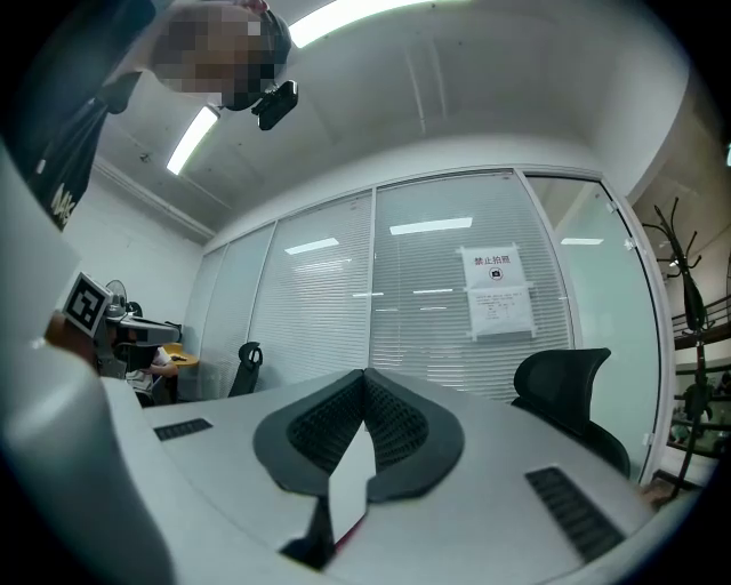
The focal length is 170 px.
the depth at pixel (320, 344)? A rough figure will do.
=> ~1002 millimetres
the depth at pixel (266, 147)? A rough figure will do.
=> ~1851 millimetres
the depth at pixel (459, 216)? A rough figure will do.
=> ~932 millimetres
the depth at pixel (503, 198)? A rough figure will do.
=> ~857 millimetres
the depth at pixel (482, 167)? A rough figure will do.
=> ~955 millimetres
